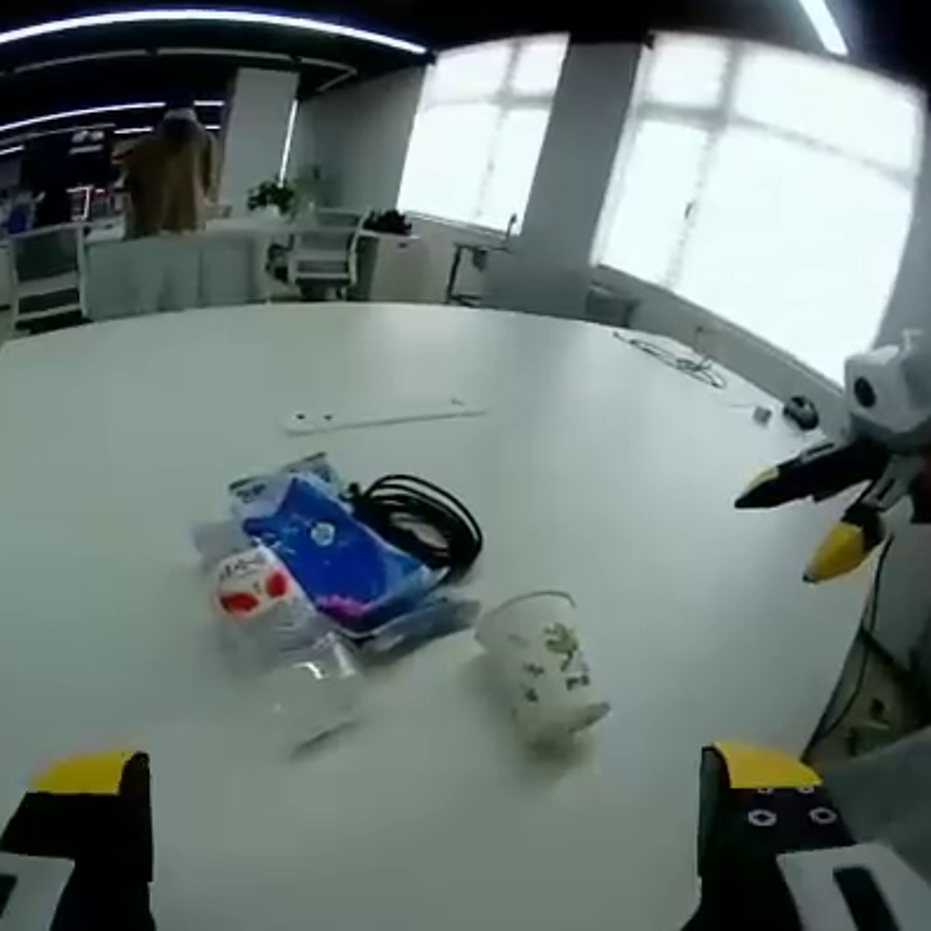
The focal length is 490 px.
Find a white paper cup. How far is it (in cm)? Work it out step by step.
Pixel: (529, 632)
Opposite edges: (504, 687), (581, 651)
Apparent size = sqrt((581 - 504)^2 + (687 - 651)^2) = 85 px
True size: about 5.1 cm
Depth = focal length * true size / apparent size = 490 * 5.1 / 85 = 29.4 cm
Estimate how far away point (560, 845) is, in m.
0.237
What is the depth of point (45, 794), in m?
0.066
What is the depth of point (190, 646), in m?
0.296
